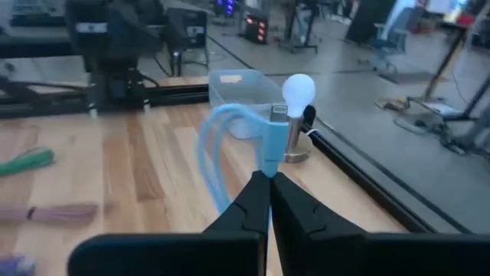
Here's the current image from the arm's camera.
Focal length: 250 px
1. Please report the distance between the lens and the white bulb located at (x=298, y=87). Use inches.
About 16.8 in from the camera.
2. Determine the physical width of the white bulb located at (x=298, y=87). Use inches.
Approximately 2.1 in.
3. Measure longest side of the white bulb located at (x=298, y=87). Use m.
Roughly 0.077 m at its longest.
